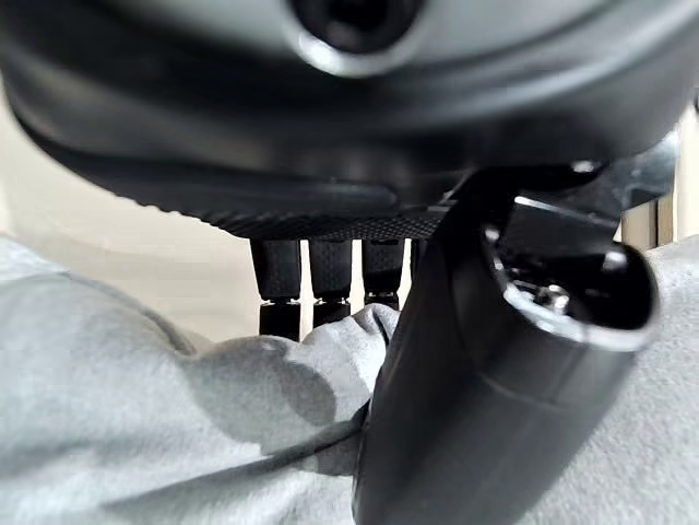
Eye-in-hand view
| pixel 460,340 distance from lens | 2.7 in. |
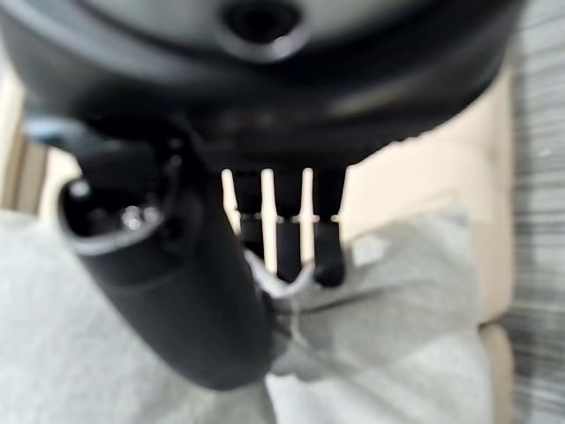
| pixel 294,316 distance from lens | 4.9 in. |
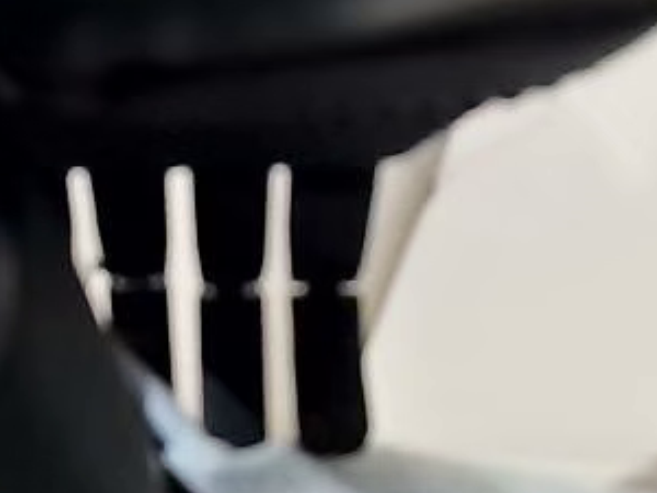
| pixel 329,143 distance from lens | 3.3 in. |
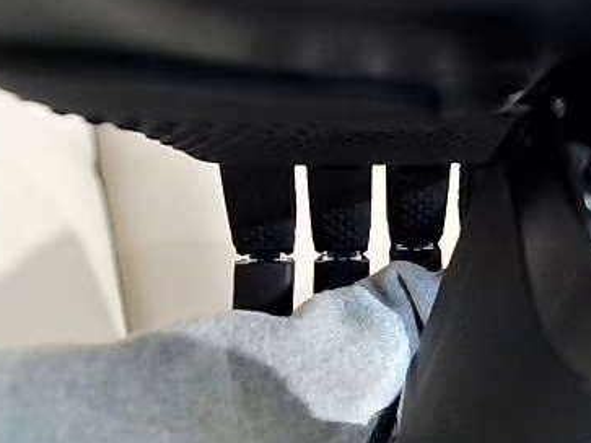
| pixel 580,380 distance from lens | 2.5 in. |
